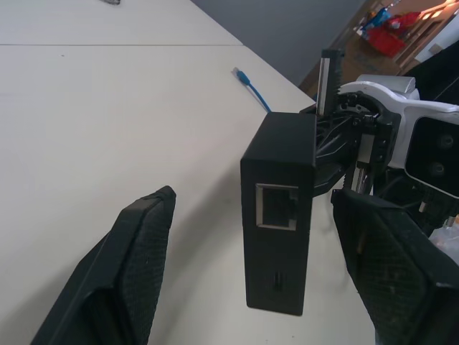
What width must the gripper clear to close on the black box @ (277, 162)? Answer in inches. 0.8 in
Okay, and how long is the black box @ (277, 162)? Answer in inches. 3.0 in
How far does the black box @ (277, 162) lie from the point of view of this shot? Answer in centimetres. 7.8 cm
